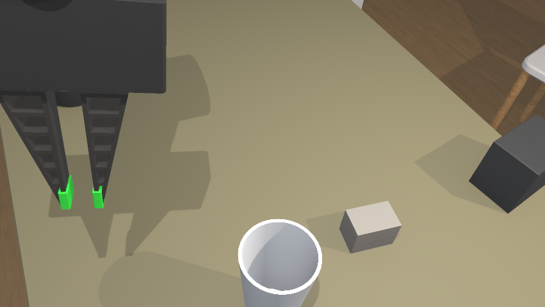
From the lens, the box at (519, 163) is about 52 cm away.
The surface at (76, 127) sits 60 cm from the camera.
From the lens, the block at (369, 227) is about 49 cm away.
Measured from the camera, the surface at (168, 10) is 81 cm away.
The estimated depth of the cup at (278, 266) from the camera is 44 cm.
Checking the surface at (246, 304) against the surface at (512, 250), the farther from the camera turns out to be the surface at (512, 250).
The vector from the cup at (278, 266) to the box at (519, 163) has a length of 30 cm.
